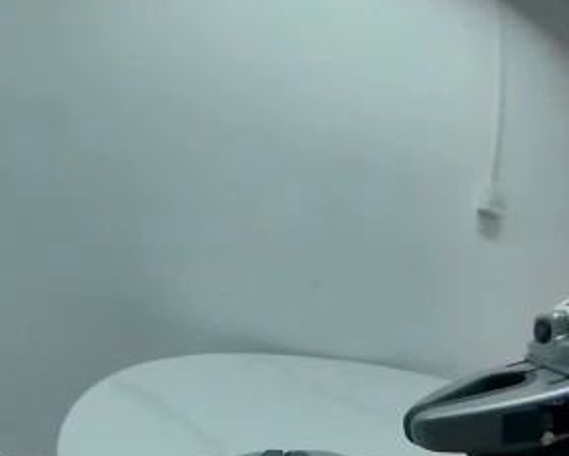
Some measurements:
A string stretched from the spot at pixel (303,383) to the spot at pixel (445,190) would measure 711 millimeters.
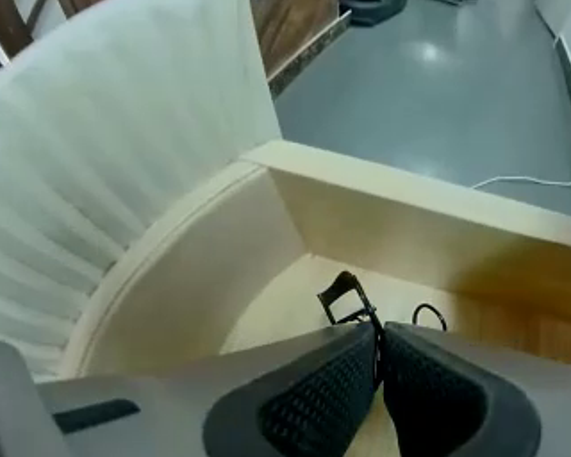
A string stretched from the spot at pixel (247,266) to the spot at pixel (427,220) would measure 110 millimeters.
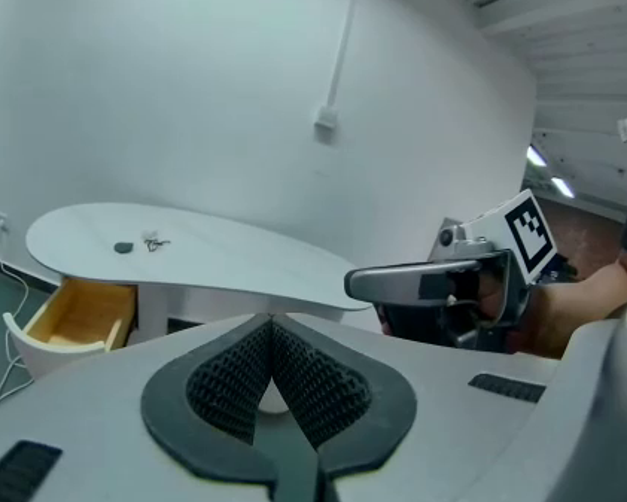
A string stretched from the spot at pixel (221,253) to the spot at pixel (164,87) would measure 787 millimeters.
